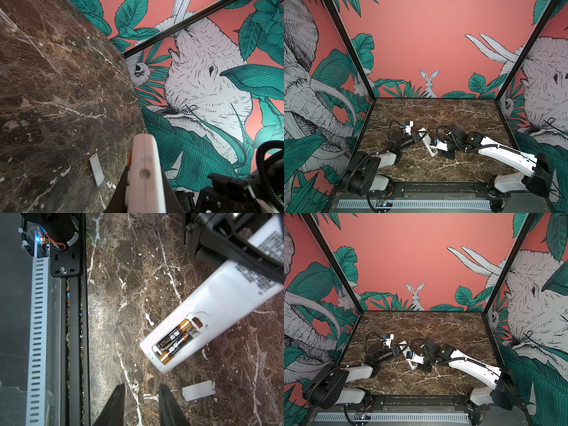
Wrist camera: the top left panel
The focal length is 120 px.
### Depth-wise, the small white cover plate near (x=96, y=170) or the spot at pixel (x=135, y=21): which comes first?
The small white cover plate near (x=96, y=170), I think.

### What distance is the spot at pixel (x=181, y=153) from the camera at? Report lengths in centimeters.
I'd say 74.6 cm.

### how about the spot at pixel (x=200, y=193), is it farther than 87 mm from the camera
Yes.

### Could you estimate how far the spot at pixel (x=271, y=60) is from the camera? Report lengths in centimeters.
The spot at pixel (x=271, y=60) sits about 61.5 cm away.

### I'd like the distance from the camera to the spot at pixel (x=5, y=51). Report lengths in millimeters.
About 176 mm.

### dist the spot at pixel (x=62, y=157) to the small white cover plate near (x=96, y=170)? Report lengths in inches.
Straight line: 3.2 in.

